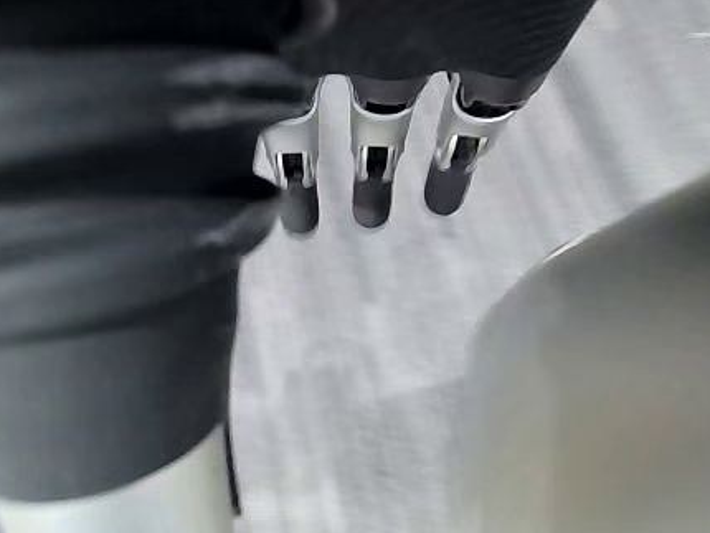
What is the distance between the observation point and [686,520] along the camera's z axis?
6.14 inches

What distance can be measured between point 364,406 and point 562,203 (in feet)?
1.103

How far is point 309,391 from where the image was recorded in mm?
634

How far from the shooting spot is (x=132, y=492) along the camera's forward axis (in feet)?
0.192

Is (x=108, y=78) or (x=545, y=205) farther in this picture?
(x=545, y=205)

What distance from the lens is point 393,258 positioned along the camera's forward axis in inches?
25.05

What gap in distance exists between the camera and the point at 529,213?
592 millimetres

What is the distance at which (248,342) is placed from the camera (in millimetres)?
681

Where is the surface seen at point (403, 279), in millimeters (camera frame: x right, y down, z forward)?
(61, 17, 626)

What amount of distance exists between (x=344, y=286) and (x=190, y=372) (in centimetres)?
59.0

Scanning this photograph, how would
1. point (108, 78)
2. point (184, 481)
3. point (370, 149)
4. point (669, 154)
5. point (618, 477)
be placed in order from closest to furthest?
1. point (108, 78)
2. point (184, 481)
3. point (370, 149)
4. point (618, 477)
5. point (669, 154)

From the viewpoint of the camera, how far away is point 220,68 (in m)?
0.044

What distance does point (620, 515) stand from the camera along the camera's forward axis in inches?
6.98

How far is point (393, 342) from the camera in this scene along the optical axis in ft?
2.005

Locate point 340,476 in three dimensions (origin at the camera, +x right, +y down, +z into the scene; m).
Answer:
(-0.017, 0.249, 0.596)

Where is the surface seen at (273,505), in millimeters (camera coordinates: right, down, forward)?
(-101, 294, 617)

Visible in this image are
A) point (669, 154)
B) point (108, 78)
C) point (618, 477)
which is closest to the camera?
point (108, 78)

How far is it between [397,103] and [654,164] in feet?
1.845

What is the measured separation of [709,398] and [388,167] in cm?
12.4

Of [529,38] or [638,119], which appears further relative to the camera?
[638,119]

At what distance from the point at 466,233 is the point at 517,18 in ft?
1.849

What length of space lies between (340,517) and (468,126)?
0.568 metres

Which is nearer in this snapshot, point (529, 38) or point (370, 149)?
point (529, 38)
